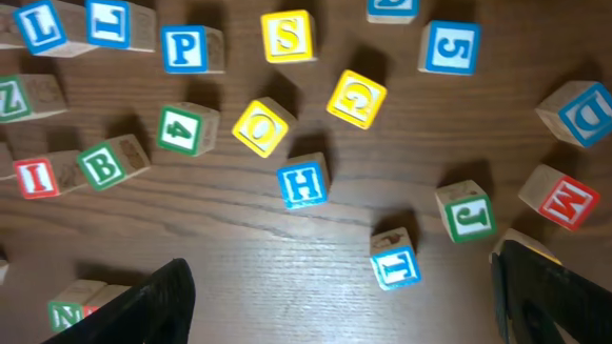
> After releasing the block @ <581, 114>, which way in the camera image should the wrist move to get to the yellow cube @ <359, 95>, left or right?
left
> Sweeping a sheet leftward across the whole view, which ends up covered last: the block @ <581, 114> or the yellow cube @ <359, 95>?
the yellow cube
